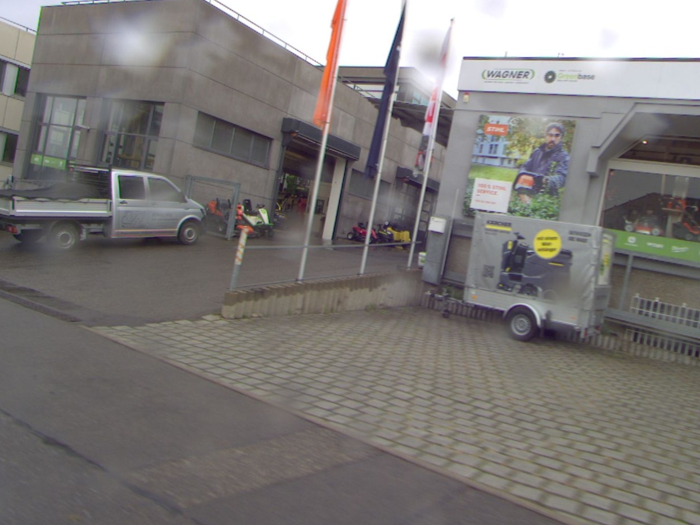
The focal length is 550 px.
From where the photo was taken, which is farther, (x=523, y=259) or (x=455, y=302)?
(x=455, y=302)

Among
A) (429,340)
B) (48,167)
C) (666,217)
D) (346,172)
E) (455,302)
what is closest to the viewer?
(429,340)

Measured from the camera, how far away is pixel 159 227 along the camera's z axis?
1578 centimetres

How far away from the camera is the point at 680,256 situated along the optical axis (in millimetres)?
11299

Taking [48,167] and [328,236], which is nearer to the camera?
[48,167]

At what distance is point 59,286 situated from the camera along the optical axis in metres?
10.3

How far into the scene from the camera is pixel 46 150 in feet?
81.2

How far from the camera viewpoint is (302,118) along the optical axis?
960 inches

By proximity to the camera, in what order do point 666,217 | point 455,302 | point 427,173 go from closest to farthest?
point 455,302, point 427,173, point 666,217

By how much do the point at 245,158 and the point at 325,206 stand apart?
25.7ft

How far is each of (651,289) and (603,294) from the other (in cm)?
181

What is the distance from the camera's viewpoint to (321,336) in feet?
28.4

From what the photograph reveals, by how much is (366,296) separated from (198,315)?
4117mm

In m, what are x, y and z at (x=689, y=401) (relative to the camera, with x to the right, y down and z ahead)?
(4.61, 1.82, 7.03)

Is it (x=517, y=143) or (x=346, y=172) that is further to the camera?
(x=346, y=172)

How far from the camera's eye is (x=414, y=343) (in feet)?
29.6

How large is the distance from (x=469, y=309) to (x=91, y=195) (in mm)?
9573

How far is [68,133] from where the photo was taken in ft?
88.0

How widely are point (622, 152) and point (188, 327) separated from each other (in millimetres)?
10012

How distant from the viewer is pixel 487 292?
11.3 meters

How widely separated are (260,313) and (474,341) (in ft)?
12.5

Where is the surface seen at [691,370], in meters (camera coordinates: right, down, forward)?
(6.45, 1.97, 9.78)

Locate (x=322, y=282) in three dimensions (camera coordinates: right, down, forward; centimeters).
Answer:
(-49, 37, 1085)
